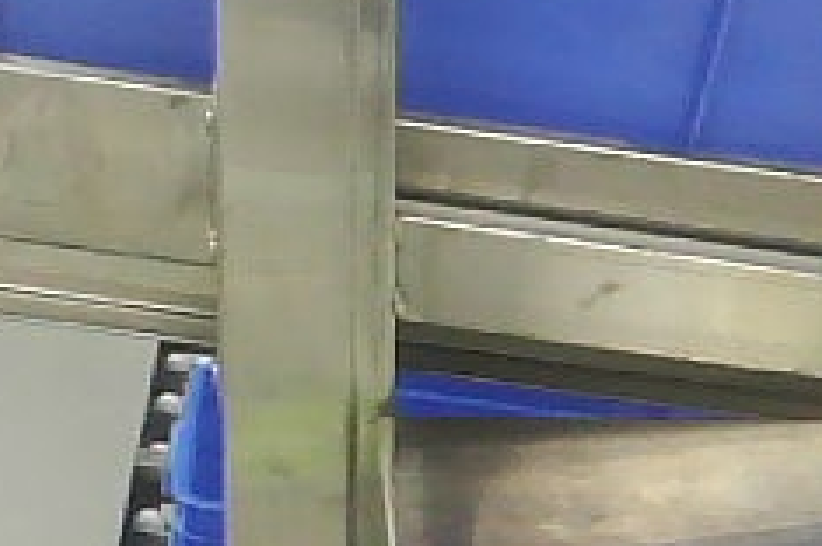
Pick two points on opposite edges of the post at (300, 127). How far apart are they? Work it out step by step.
Actual size: about 6.1 cm
Edges: (218, 127), (393, 127)
Size in pixels = 393 - 218 = 175 px
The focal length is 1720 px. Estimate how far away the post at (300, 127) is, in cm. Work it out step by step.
Depth = focal length * actual size / size in pixels = 1720 * 6.1 / 175 = 60.0 cm
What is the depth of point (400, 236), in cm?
63.5
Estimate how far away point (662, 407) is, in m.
0.657
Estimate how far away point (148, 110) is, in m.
0.658
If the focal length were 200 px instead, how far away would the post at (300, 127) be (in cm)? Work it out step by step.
Depth = focal length * actual size / size in pixels = 200 * 6.1 / 175 = 7.0 cm
